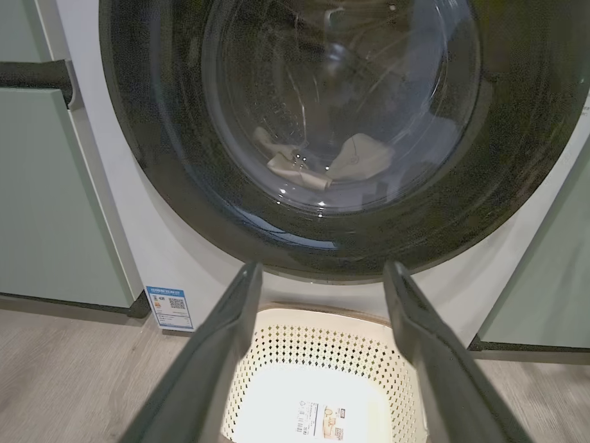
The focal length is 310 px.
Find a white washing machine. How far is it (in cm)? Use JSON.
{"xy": [183, 256], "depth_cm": 48.4}
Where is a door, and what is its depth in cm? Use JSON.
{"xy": [322, 270], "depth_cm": 43.3}
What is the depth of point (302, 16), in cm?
32.0
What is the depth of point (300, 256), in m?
0.428
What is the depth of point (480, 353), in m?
0.635
